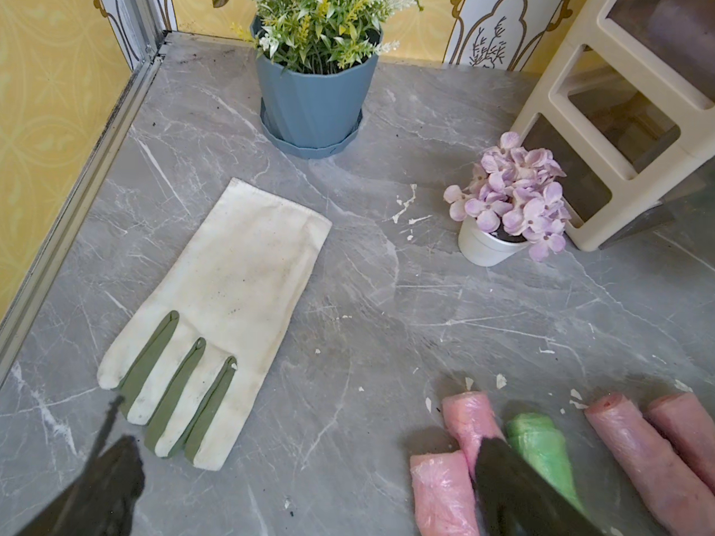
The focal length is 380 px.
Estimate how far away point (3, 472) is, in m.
0.303
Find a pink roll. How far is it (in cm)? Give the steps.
Position in the image: (682, 503)
Endpoints: (638, 492), (679, 457)
Apparent size = sqrt((679 - 638)^2 + (492 - 457)^2) = 54 px
Actual size: about 3.9 cm
Depth = focal length * actual size / apparent size = 380 * 3.9 / 54 = 27.4 cm
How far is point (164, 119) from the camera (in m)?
0.494
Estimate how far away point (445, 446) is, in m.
0.317
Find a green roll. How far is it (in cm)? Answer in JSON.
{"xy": [533, 436], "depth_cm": 29.3}
